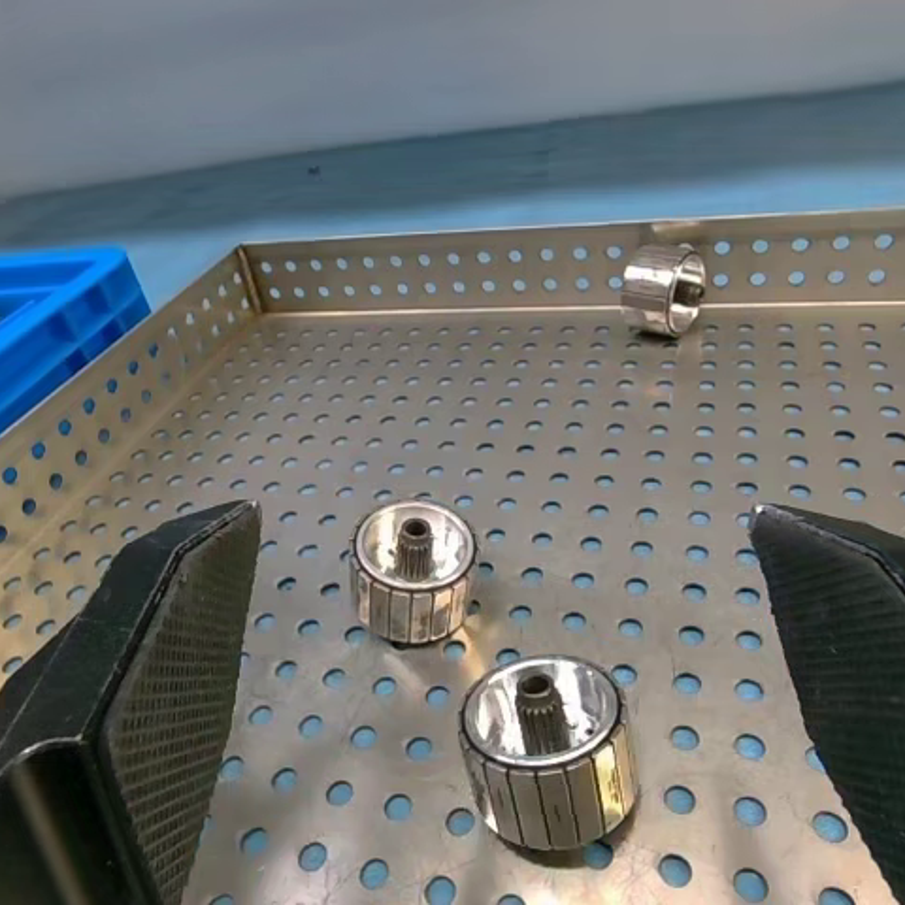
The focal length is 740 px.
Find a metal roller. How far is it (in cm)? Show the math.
Position in the image: (547, 753)
Endpoints: (466, 766), (628, 741)
Size in pixels = sqrt((628 - 466)^2 + (766 - 741)^2) = 164 px
Actual size: about 3.3 cm
Distance from the camera = focal length * actual size / size in pixels = 740 * 3.3 / 164 = 14.9 cm
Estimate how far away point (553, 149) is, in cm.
52.0
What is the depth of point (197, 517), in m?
0.086
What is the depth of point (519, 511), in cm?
23.5
